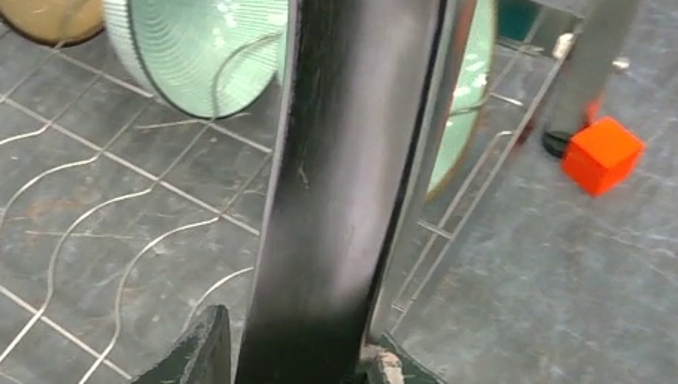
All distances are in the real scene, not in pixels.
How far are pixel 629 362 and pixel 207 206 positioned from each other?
22.1cm

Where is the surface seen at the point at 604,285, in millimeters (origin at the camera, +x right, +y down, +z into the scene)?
(126, 45, 314)

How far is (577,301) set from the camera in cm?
30.9

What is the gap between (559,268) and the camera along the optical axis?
0.319 metres

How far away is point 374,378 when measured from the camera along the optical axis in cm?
9.8

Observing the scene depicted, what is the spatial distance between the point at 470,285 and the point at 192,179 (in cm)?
16.2

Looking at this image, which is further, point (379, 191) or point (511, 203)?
point (511, 203)

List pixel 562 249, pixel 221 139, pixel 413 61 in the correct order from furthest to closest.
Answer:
1. pixel 221 139
2. pixel 562 249
3. pixel 413 61

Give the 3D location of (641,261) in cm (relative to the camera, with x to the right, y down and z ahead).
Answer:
(14.6, 3.4, 32.0)

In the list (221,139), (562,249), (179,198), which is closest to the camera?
(562,249)

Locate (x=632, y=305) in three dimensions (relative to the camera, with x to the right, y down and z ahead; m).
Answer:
(0.137, 0.054, 0.307)

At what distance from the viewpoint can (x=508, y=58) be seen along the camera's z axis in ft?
1.325

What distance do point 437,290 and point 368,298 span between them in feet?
0.720

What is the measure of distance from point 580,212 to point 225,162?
192 mm

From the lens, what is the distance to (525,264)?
0.322 m

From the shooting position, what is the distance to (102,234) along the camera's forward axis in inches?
13.50

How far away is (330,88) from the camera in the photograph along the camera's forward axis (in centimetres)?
9.0

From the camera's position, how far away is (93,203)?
0.355 metres

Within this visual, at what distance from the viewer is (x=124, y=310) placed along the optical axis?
316 millimetres

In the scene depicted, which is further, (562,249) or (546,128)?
(546,128)

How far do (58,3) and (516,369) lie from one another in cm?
32.5

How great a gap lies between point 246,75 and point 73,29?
0.389 ft

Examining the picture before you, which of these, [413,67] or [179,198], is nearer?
[413,67]
